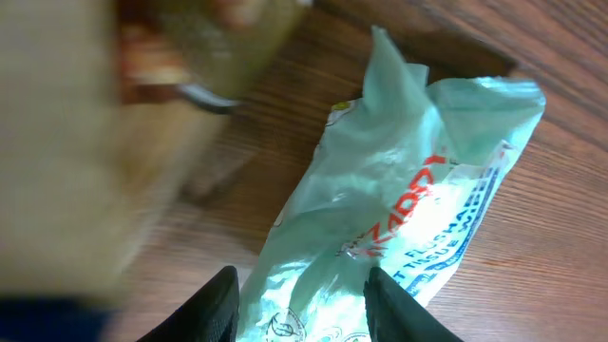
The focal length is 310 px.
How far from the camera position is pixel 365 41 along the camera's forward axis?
3.62 inches

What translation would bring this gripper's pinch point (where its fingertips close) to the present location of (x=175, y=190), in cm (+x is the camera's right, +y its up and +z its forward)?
(-4.0, 2.8, 0.5)

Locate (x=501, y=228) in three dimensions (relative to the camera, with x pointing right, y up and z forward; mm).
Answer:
(96, -28, 147)

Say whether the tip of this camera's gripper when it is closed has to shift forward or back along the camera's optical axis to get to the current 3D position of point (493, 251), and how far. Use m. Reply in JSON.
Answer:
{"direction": "forward", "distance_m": 0.059}

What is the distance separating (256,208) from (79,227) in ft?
0.185

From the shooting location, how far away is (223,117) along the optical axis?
3.64 inches

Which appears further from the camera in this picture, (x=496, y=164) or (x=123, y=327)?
(x=123, y=327)

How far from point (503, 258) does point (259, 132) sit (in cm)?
14.5

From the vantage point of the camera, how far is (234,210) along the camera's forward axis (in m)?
0.108

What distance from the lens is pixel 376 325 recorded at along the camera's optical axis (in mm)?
82

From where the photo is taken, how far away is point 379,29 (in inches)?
3.55

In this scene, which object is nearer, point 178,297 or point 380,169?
point 380,169

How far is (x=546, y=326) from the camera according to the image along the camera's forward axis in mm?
204

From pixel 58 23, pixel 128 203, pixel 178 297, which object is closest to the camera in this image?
pixel 58 23

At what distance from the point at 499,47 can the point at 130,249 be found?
0.470 ft

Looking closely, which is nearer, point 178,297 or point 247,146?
point 247,146

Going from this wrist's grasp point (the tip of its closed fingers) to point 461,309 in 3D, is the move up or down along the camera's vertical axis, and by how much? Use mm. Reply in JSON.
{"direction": "down", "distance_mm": 43}

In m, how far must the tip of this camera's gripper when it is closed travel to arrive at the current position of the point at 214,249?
0.037

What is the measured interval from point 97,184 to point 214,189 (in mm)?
34

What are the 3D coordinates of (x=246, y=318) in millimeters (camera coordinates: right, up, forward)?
(-16, -44, 91)

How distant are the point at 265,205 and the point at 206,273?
1.43 inches

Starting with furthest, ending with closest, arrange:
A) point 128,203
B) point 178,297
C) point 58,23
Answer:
point 178,297 → point 128,203 → point 58,23

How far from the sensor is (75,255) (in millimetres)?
101

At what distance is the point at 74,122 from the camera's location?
0.083 metres

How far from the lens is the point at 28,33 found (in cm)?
7.3

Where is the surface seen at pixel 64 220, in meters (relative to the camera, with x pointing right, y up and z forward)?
(-0.074, -0.016, 0.095)

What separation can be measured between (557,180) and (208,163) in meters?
0.154
